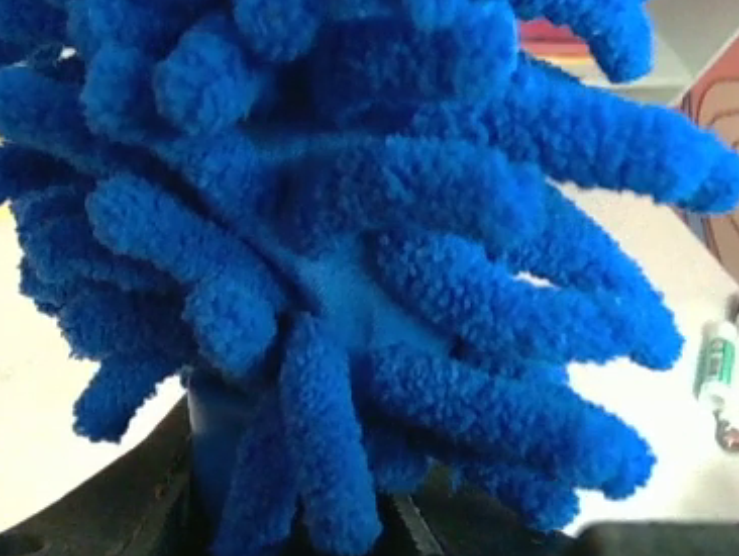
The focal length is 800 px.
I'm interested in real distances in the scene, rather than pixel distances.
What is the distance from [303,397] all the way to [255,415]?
0.010 meters

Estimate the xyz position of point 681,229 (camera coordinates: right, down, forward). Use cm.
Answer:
(28.0, -4.3, 74.5)

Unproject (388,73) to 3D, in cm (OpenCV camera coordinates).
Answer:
(0.2, -2.0, 7.7)

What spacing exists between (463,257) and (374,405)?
0.019m

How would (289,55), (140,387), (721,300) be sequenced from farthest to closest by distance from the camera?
1. (721,300)
2. (140,387)
3. (289,55)

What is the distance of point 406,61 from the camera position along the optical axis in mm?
76

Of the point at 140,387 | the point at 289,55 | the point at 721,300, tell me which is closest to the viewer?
the point at 289,55

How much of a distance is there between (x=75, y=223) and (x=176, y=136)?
0.020 meters

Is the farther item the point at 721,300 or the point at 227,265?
the point at 721,300

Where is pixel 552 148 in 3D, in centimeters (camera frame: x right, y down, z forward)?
(1.8, -1.3, 8.0)

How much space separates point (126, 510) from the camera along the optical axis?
8.3cm

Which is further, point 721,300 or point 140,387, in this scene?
point 721,300

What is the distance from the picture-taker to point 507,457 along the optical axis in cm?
8.6

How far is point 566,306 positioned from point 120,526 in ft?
0.168

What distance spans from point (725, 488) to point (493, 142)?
572 millimetres

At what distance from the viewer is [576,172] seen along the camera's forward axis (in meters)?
0.081

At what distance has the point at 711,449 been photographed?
23.33 inches

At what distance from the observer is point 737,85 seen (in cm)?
75.8

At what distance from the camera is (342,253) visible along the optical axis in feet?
0.280

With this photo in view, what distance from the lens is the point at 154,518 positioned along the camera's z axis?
0.081m

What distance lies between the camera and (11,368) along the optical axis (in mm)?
410

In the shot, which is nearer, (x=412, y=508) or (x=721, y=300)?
(x=412, y=508)
